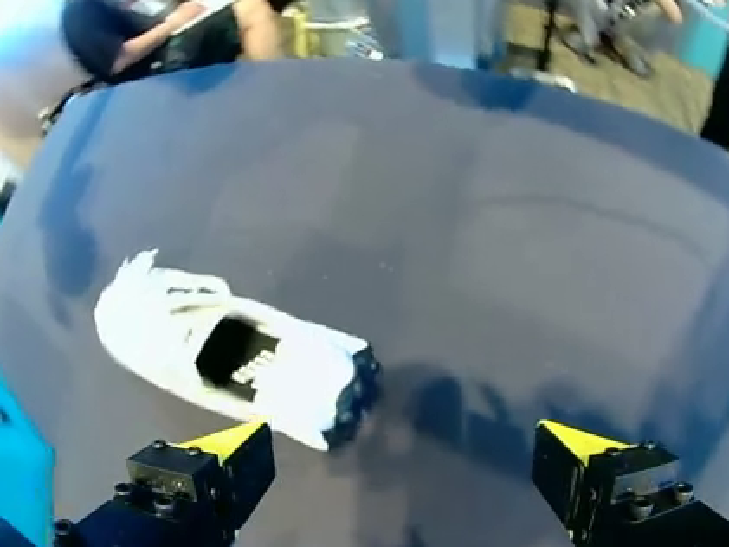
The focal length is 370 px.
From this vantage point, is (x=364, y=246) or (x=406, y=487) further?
(x=364, y=246)

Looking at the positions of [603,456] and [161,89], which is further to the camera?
[161,89]

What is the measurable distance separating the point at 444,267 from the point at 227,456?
0.819ft

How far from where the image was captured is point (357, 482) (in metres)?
0.250

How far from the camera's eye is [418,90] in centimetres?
38.4

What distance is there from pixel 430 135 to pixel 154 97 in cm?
50.7

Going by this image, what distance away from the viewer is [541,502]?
213mm

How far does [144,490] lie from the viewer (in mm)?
58

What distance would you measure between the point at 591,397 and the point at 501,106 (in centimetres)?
30.9

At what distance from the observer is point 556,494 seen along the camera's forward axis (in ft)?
0.240

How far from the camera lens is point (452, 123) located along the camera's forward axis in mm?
356

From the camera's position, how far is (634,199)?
0.934 ft

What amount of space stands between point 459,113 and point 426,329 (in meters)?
0.237

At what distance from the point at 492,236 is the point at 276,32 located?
1.300 m

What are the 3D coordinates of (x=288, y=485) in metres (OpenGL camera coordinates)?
(-0.066, -0.171, -0.259)

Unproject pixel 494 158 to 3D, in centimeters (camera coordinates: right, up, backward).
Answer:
(12.4, 11.4, -33.0)

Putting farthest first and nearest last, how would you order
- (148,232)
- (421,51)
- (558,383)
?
1. (421,51)
2. (148,232)
3. (558,383)

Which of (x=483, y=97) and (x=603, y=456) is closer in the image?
(x=603, y=456)

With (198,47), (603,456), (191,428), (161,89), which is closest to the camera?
(603,456)

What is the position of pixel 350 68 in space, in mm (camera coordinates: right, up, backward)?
(-24, 267, -424)

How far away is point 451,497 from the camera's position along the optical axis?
0.759 ft

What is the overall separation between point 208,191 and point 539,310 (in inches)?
14.43

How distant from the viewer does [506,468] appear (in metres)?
0.231
